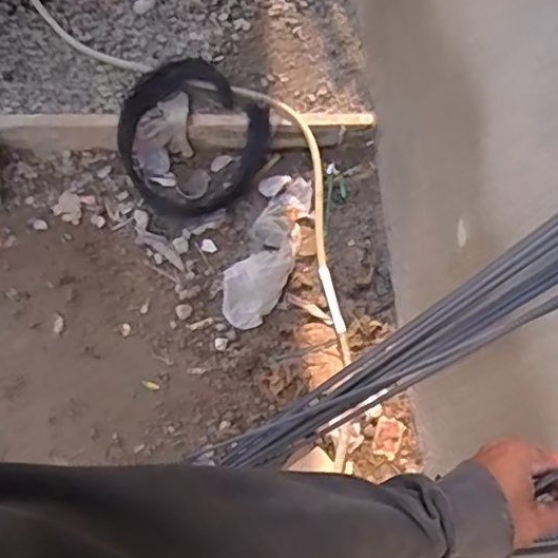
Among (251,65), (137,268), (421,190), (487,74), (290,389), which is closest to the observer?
(487,74)

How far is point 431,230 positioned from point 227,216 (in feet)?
2.10

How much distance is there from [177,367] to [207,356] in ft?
0.26

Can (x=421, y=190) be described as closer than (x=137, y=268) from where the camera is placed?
Yes

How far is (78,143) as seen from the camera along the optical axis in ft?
6.00

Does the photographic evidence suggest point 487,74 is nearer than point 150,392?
Yes

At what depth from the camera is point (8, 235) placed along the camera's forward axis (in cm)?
175.4

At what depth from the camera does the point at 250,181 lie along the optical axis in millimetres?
1851

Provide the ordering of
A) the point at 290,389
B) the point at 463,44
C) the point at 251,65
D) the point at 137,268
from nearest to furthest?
the point at 463,44
the point at 290,389
the point at 137,268
the point at 251,65

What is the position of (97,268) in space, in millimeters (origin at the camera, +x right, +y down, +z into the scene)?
(-478, -28, 1720)

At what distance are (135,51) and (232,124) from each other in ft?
1.52

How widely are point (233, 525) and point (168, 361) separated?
1241mm

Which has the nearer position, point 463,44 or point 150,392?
point 463,44

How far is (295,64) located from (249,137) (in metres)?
0.34

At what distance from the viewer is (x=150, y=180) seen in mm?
1818

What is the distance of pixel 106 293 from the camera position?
5.590 ft

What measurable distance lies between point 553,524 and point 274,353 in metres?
1.15

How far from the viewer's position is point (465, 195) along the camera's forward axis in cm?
115.7

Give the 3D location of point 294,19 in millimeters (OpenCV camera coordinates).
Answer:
(55, -854, 2110)

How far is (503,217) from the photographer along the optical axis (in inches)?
39.30

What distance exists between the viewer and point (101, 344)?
64.26 inches

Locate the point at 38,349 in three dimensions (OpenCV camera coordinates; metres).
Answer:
(-0.594, 0.176, 1.614)

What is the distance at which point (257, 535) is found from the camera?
400 millimetres
